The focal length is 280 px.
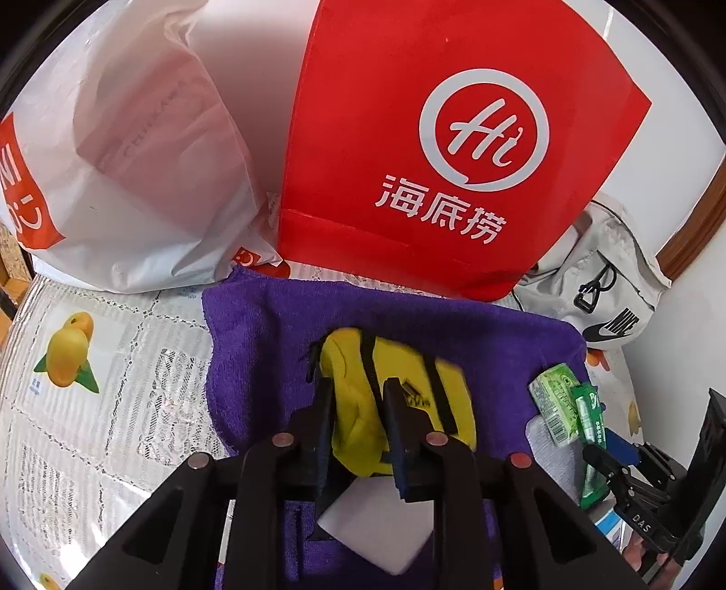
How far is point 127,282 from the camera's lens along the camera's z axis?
0.140 metres

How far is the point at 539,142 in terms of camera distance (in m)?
0.122

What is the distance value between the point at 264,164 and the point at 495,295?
240 millimetres

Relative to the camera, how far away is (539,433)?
0.199m

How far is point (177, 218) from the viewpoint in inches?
5.16

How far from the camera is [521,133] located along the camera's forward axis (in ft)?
0.395

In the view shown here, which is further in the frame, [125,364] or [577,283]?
[577,283]

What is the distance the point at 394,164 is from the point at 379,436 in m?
0.151

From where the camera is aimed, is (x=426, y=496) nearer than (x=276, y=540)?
No

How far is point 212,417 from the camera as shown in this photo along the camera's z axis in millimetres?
119

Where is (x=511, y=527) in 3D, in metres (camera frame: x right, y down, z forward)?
(0.040, 0.056, 0.049)

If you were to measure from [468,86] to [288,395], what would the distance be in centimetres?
21.2

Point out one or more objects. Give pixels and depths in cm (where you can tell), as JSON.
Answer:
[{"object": "purple towel", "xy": [253, 345], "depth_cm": 14.9}, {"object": "red paper bag", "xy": [409, 136], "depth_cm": 13.7}, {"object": "white plastic bag", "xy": [127, 159]}]

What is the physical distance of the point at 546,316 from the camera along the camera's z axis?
26.6cm

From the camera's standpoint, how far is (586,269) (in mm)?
225

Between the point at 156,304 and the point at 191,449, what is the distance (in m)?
0.111

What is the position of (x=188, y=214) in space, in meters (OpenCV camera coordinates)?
(-0.102, -0.060, 0.137)

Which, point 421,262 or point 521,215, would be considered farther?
point 421,262
